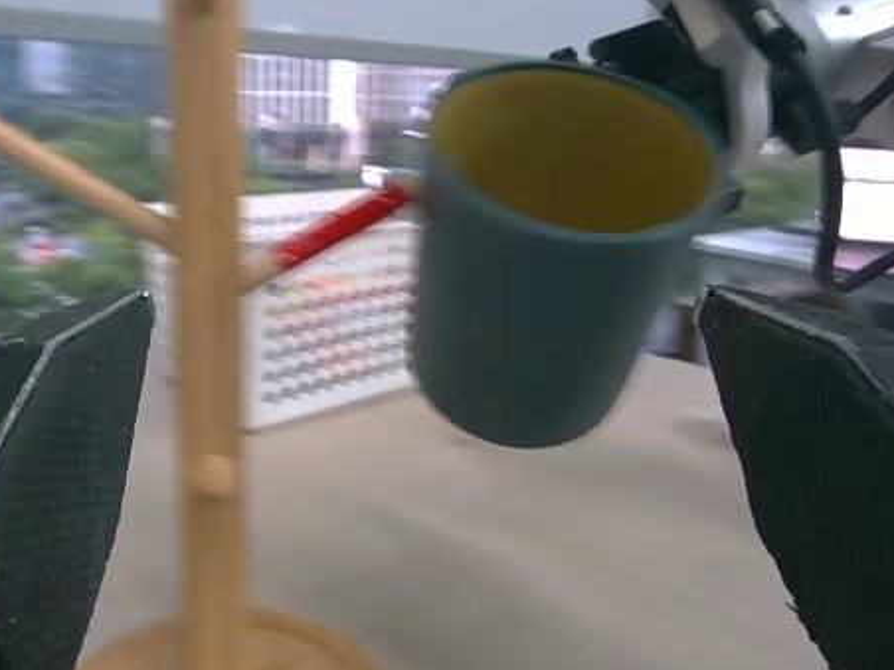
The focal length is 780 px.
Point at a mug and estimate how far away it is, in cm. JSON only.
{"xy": [560, 303], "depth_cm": 20.7}
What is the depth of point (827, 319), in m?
0.080
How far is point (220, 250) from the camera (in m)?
0.225
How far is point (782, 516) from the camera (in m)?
0.082
